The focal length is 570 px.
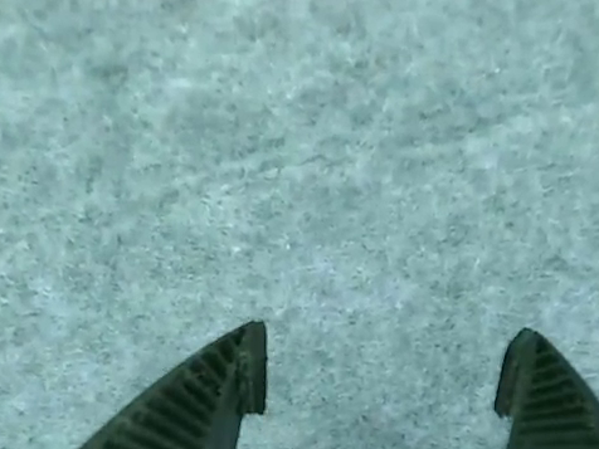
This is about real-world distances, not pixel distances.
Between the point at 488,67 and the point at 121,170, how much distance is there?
102 mm

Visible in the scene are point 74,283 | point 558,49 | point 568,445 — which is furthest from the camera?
point 74,283

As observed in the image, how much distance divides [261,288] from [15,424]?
0.091m

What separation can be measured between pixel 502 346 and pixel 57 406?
0.449 ft

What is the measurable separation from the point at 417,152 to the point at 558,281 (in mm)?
55

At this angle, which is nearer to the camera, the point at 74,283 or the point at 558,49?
the point at 558,49

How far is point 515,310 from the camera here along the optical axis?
16.2cm

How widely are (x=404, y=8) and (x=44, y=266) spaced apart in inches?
4.84

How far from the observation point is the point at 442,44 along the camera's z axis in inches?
5.78

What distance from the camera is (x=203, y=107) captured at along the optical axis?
154 millimetres

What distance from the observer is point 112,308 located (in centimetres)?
16.8

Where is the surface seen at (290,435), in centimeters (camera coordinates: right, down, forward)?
(-0.3, 6.6, 17.5)

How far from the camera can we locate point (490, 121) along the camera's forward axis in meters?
0.151

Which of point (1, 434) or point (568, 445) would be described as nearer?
point (568, 445)

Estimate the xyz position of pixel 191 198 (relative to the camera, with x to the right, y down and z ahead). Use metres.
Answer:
(-0.030, -0.007, 0.160)

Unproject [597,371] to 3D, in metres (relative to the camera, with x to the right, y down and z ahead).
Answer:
(0.088, 0.043, 0.165)

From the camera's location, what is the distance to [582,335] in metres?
0.163

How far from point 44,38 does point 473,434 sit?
0.166 m

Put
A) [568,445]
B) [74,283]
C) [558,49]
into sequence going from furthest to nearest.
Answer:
1. [74,283]
2. [558,49]
3. [568,445]

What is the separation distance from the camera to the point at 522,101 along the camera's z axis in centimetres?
14.9

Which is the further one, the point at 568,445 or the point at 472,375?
the point at 472,375

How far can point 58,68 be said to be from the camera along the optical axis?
0.504 feet

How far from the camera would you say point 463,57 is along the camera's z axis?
0.484 ft
